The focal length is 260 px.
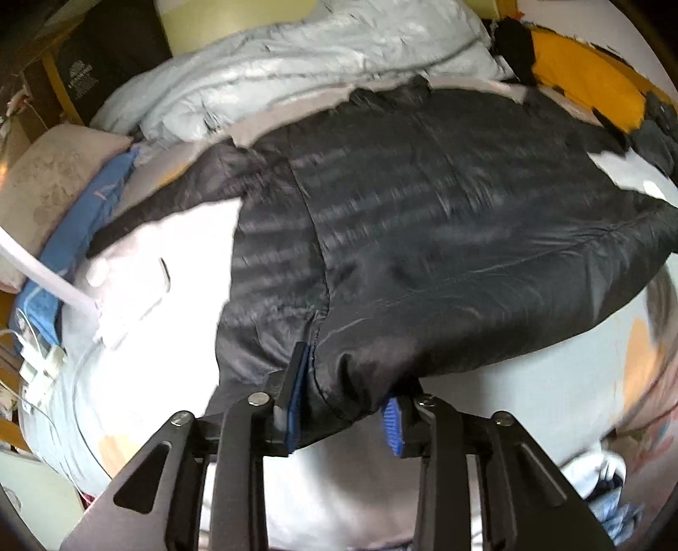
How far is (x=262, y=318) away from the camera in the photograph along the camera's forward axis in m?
0.191

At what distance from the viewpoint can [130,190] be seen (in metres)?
0.529

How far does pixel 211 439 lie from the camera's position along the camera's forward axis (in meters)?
0.065

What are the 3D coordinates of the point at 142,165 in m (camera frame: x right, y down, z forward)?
(-0.643, -0.388, 0.608)

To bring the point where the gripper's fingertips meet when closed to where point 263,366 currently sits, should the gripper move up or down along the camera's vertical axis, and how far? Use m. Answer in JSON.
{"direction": "down", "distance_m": 0.023}

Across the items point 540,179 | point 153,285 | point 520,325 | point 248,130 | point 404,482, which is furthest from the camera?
point 248,130

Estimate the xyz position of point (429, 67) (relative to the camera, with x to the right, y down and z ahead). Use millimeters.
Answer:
(258, -611, 514)

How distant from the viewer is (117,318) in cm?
24.1

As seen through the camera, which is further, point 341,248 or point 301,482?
point 341,248

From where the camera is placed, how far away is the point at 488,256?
178mm

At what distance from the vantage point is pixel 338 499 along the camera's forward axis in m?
0.132

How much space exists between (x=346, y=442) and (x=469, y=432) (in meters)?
0.114

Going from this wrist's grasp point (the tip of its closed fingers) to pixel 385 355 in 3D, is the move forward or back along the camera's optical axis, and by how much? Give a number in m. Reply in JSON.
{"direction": "back", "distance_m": 0.035}

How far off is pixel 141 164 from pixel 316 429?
0.933m

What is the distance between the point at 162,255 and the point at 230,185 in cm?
13.6

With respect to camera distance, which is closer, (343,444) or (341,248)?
(343,444)

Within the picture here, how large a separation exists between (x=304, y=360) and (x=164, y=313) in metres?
0.226

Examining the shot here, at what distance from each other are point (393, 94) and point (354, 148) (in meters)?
0.231

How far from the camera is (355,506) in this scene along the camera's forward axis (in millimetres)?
127

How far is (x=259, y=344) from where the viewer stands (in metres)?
0.180

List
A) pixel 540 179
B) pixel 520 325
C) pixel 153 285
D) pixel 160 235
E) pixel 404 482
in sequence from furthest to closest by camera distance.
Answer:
pixel 160 235 → pixel 153 285 → pixel 540 179 → pixel 404 482 → pixel 520 325

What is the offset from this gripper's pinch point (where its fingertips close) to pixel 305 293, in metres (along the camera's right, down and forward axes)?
(-0.024, -0.027, 0.067)

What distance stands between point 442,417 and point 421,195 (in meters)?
0.205

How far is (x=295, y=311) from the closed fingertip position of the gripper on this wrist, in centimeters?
6.7

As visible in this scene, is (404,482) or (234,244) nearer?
(404,482)

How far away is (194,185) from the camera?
0.338 m

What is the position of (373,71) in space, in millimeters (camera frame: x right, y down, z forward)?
(94, -559, 515)
